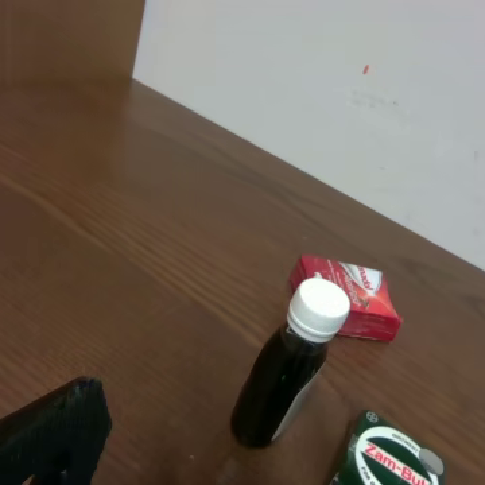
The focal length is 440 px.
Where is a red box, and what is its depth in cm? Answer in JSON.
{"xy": [375, 321], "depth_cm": 37.6}
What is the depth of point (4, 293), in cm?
29.2
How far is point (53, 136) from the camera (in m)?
0.477
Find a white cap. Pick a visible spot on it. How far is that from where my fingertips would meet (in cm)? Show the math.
Where the fingertips would meet: at (300, 398), depth ≈ 9.5 cm
White cap: at (318, 311), depth ≈ 21.6 cm
Ahead = object depth − fingertip depth = 21.6 − 9.5 = 12.1 cm
Right of the fingertips ≈ 0.8 cm
Down from the fingertips ≈ 0.0 cm
Total distance = √(ahead² + right² + down²) = √(12.1² + 0.8² + 0.0²) = 12.1 cm
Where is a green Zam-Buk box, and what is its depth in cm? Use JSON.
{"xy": [387, 460], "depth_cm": 26.3}
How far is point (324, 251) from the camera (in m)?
0.496
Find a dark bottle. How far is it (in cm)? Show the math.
Position in the image: (291, 359)
Opposite edges: (262, 349), (314, 377)
Apparent size = √((314 − 262)² + (377 − 349)²) = 59 px
Actual size ≈ 3.2 cm
Distance from the camera = focal length × actual size / apparent size = 440 × 3.2 / 59 = 23.9 cm
